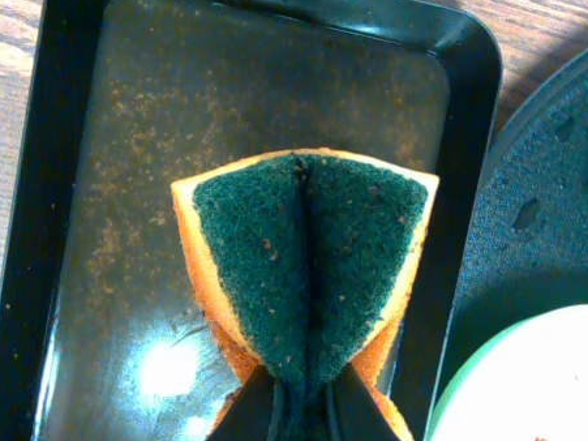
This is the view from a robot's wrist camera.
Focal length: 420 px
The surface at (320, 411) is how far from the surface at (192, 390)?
about 15.8 cm
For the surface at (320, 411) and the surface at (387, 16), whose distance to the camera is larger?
the surface at (387, 16)
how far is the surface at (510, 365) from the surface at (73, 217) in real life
about 22.8 cm
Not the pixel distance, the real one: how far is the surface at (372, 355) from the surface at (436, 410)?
about 15.1 cm
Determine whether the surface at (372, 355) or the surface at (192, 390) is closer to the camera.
the surface at (372, 355)
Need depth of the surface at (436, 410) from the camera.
about 21.1 cm
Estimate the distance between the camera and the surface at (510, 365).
about 21.1 cm
